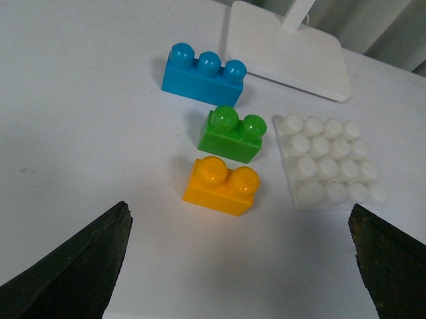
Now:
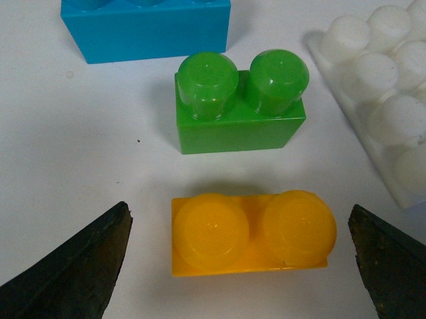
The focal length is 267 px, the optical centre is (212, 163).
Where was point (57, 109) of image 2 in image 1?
[140, 106]
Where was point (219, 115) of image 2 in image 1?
[224, 134]
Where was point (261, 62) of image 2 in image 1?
[249, 118]
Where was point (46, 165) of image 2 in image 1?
[129, 130]
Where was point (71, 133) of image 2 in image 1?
[144, 120]
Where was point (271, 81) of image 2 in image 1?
[251, 126]
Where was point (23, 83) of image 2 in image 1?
[125, 87]
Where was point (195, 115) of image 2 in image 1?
[214, 130]
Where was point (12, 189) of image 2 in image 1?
[109, 135]
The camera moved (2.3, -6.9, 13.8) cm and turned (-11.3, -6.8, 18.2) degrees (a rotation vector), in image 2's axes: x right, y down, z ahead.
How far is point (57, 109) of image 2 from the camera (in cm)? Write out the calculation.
Match in image 1: (140, 106)
Lens distortion: small
Corrected for the turn = (140, 106) rotated by (11.3, 6.8, -18.2) degrees = (147, 73)
Shift in x = 147 - 57 = 90 px
Pixels from centre = 147 - 212 = -65 px
Depth = (focal length * move right - pixels from centre * move ahead) / shift = (267 * 2.3 - (-65) * 13.8) / 90 = (614.1 - (-897)) / 90 = 1511.1 / 90 = 16.8 cm
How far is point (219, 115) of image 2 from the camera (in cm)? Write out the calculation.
Match in image 1: (224, 134)
Lens distortion: small
Corrected for the turn = (224, 134) rotated by (11.3, 6.8, -18.2) degrees = (238, 71)
Shift in y = 71 - 115 = -44 px
Pixels from centre = 71 - 163 = -92 px
Depth = (focal length * move down - pixels from centre * move ahead) / shift = (267 * (-6.9) - (-92) * 13.8) / (-44) = (-1842.3 - (-1269.6)) / (-44) = -572.7 / (-44) = 13.0 cm
